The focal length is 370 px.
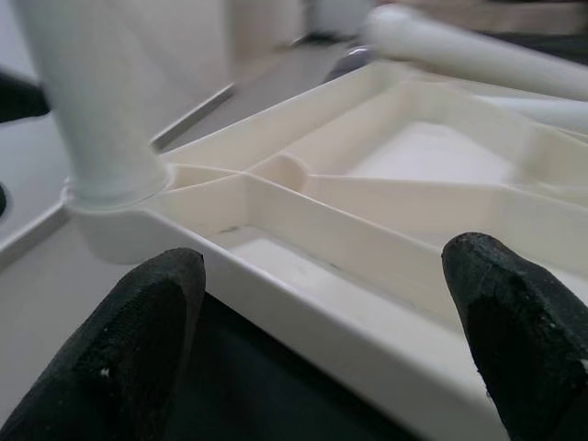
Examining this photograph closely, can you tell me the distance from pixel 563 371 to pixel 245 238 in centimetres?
16.4

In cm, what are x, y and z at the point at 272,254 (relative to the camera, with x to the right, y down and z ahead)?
(-1.3, 2.1, 19.6)

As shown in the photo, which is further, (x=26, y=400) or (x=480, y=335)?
(x=480, y=335)

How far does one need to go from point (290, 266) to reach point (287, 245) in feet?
0.05

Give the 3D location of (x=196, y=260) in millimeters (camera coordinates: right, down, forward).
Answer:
(-26, 11, 95)

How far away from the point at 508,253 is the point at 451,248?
0.02 m

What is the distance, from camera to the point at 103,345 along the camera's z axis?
0.198 ft

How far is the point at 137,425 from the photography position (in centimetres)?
6.4

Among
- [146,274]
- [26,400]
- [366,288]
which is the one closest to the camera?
[26,400]

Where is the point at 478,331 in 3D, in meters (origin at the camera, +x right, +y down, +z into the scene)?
(0.040, 0.026, 0.082)

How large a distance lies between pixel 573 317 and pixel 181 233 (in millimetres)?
132

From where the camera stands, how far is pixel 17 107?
15.1cm

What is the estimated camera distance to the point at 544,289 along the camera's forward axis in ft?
0.22

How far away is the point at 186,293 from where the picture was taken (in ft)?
0.27

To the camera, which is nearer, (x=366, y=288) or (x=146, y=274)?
(x=146, y=274)

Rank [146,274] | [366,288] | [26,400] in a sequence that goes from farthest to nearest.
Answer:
[366,288] > [146,274] > [26,400]

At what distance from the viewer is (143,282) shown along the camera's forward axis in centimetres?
7.6

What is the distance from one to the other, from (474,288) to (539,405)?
2.6cm

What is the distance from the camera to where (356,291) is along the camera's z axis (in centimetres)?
17.5

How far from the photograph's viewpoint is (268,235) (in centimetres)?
20.8

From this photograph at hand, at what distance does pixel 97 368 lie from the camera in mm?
58

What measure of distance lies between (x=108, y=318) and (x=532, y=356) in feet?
0.25

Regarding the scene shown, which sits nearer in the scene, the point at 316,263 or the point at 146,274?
the point at 146,274
